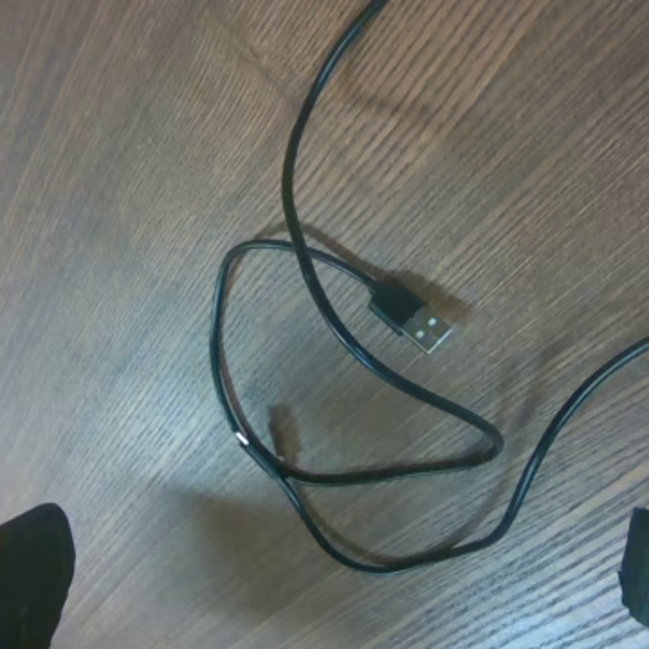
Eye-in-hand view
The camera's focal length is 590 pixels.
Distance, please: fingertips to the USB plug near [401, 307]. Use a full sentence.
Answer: Distance from the claw tips to the USB plug near [401, 307] is estimated at 11.4 cm.
